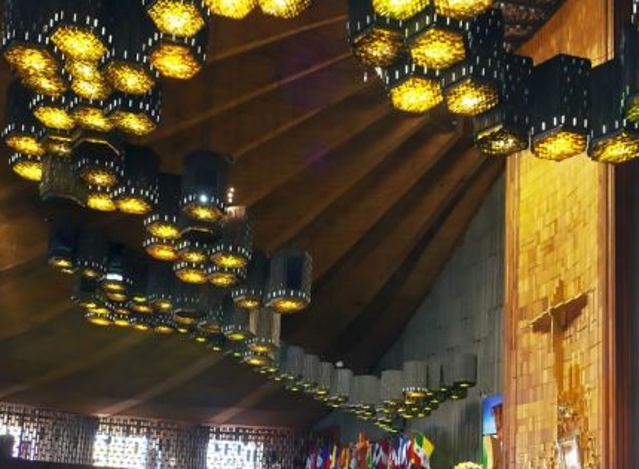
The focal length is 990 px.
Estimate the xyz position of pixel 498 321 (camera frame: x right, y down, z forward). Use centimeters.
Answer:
(490, 238, 2688)

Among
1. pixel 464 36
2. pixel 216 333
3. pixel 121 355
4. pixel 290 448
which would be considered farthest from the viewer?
pixel 290 448

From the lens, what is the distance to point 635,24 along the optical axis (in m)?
8.99

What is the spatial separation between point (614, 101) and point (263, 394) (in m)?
28.6

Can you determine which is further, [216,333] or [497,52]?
[216,333]

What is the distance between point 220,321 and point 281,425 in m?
19.8

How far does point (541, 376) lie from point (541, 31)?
22.6 feet

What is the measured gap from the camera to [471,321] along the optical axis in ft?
95.0

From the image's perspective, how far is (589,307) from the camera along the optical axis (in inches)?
638

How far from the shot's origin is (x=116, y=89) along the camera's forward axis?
11734 millimetres

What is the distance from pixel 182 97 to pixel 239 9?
8.36m

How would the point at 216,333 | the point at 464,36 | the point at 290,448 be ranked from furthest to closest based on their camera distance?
the point at 290,448 > the point at 216,333 > the point at 464,36

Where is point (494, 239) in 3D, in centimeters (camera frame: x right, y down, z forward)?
(491, 15, 2762)

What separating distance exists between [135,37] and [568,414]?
10083mm

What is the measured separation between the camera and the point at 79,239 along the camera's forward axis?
20.5 m

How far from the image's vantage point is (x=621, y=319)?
50.2 feet

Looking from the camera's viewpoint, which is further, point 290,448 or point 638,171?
point 290,448

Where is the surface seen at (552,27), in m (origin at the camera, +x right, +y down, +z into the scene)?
(4.57, -4.07, 19.28)

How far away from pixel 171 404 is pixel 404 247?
1280 cm

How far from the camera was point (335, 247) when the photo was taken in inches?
1081

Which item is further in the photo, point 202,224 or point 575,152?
point 202,224

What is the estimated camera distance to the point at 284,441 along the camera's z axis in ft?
137

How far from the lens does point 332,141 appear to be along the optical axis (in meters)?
21.2
